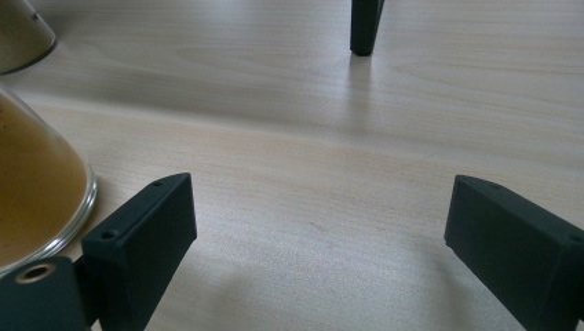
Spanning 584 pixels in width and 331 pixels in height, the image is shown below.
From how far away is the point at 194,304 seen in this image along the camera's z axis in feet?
0.453

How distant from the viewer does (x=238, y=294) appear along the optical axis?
13.9 centimetres

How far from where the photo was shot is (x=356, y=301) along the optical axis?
5.14 inches

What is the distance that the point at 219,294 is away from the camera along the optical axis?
0.140 m

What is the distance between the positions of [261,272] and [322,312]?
34 mm

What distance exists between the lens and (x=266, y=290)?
0.138 meters

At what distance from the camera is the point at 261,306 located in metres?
0.134

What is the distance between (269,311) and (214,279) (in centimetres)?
3.1

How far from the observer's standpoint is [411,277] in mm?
133

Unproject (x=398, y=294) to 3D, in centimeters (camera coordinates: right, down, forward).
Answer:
(4.7, 5.6, 13.0)

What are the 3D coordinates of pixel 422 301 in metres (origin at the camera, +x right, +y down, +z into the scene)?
(0.056, 0.058, 0.127)

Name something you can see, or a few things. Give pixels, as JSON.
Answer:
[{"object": "bottle", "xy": [35, 185]}]

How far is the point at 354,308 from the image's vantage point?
0.129 metres
